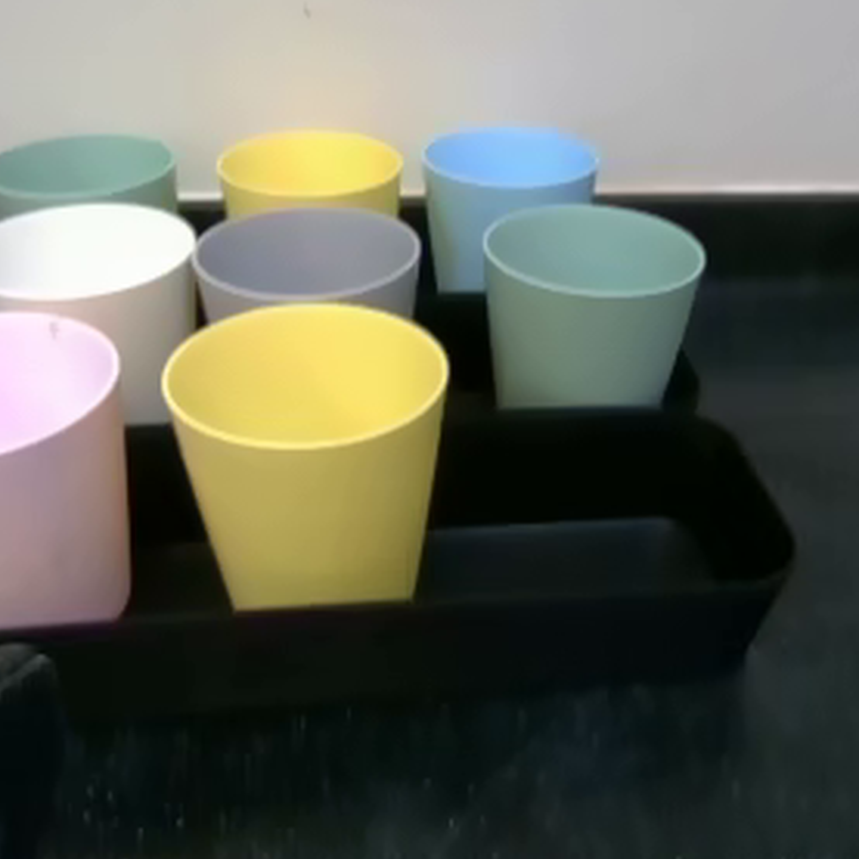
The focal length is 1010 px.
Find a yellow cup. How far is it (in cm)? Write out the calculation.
Position in the image: (305, 386)
Edge pixels: (307, 305), (307, 603)
Apparent span = 603 - 305 = 298 px
Physical span: about 8.5 cm
Depth = focal length * physical span / apparent span = 1010 * 8.5 / 298 = 28.8 cm
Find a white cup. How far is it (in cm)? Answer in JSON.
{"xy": [79, 262], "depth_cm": 35.4}
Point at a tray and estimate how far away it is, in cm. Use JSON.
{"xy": [609, 538], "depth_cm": 34.6}
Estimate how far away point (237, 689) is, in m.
0.274
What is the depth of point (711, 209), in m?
0.494
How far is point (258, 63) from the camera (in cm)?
43.3
